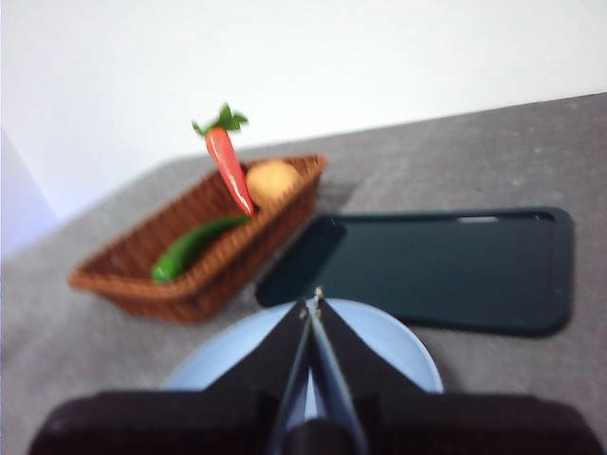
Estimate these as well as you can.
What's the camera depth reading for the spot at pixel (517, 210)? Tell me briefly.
40.4 cm, roughly.

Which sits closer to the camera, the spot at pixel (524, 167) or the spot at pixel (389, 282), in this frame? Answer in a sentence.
The spot at pixel (389, 282) is in front.

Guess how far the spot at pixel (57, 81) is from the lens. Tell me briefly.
Somewhere near 102.5 cm.

